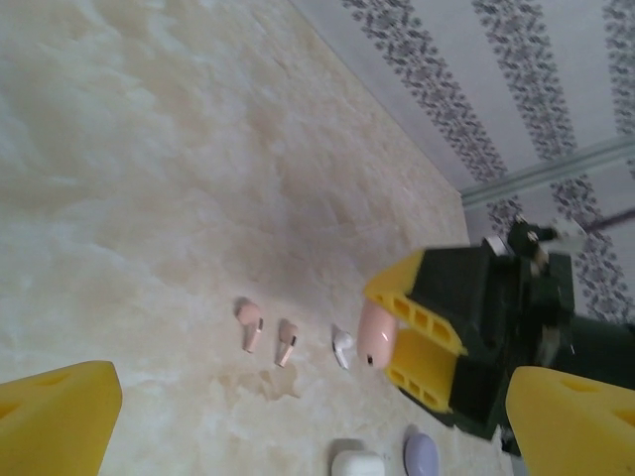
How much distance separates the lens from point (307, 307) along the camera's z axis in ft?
1.095

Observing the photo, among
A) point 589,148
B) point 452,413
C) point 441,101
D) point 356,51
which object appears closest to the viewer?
point 452,413

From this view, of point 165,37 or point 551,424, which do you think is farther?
point 165,37

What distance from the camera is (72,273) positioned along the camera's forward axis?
19.3 centimetres

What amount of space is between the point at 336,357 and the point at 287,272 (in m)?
0.091

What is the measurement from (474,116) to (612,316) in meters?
0.438

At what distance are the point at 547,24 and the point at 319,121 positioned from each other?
373 mm

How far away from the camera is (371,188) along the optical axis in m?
0.503

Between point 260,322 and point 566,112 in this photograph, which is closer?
point 260,322

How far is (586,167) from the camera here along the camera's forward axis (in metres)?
0.792

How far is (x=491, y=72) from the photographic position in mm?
611

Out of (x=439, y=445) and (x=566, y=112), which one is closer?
(x=439, y=445)

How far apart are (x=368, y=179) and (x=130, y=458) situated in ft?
1.315

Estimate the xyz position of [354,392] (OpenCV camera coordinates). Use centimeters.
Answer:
(4.0, 13.8, 35.5)

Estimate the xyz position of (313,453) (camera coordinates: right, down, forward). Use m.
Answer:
(0.002, 0.160, 0.292)

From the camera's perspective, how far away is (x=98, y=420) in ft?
0.288

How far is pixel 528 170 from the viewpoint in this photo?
845 mm

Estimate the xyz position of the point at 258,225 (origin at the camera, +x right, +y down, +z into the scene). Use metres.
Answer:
(-0.042, -0.013, 0.313)

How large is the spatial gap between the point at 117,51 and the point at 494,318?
0.272m

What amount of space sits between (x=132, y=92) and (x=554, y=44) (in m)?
0.600

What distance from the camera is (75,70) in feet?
0.732

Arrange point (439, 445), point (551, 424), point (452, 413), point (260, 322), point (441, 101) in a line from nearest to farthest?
1. point (551, 424)
2. point (452, 413)
3. point (260, 322)
4. point (439, 445)
5. point (441, 101)

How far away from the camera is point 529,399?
0.278ft
